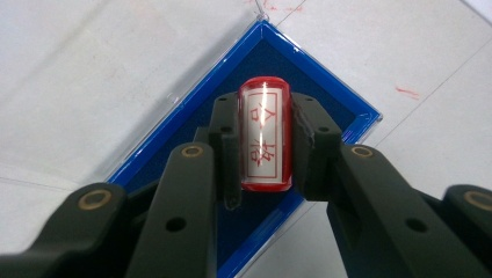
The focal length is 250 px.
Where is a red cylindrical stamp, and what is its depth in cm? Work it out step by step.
Position in the image: (263, 95)
Endpoints: (264, 77), (264, 190)
Span in the image = 190 - 77 = 113 px
Physical span ≈ 4.8 cm
Depth = focal length × physical span / span in the image = 250 × 4.8 / 113 = 10.6 cm
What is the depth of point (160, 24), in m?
0.160
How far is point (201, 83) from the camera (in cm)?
13.6
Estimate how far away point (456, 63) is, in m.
0.144
